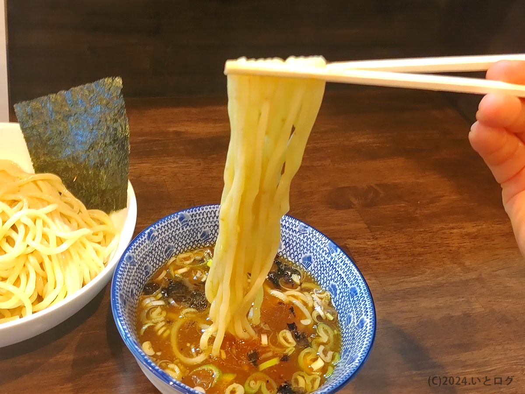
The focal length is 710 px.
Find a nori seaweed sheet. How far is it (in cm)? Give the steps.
Location: (81, 141)
Opposite edges: (55, 93), (119, 209)
Apparent span = √((119 − 55)² + (209 − 93)²) = 132 px
Physical span ≈ 7.8 cm
Distance from the camera = focal length × physical span ÷ apparent span = 710 × 7.8 ÷ 132 = 42.0 cm
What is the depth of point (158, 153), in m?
0.524
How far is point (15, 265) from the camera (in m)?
0.385
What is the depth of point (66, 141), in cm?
41.9
